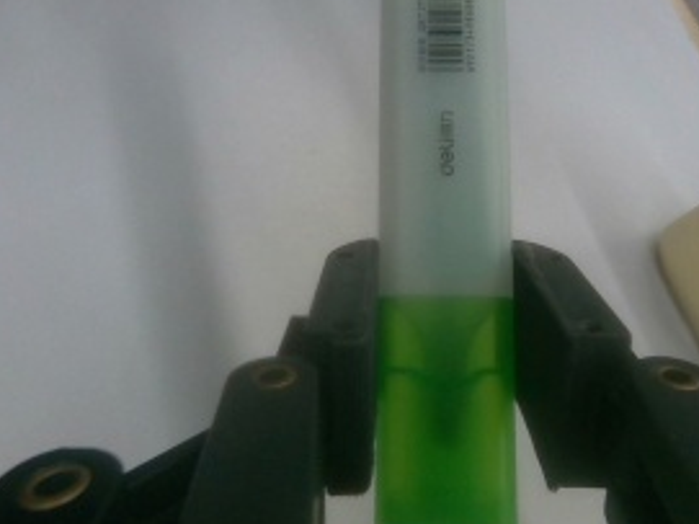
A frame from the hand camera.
How far back from the lens is the green highlighter at pixel (444, 197) in centimetres?

8.1

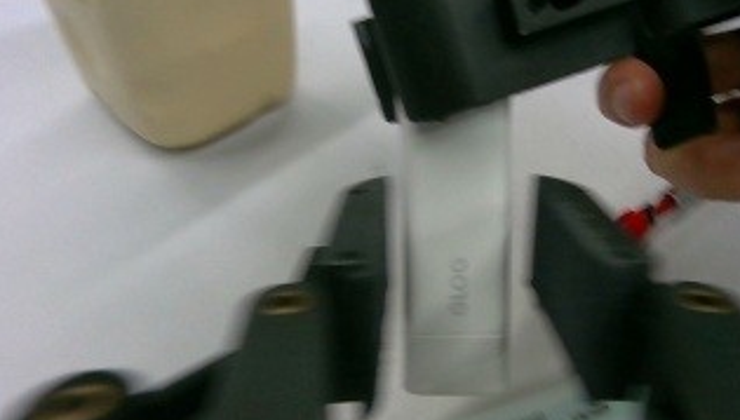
How far back from the lens is the white tube at pixel (456, 254) in centimetres?

8.5

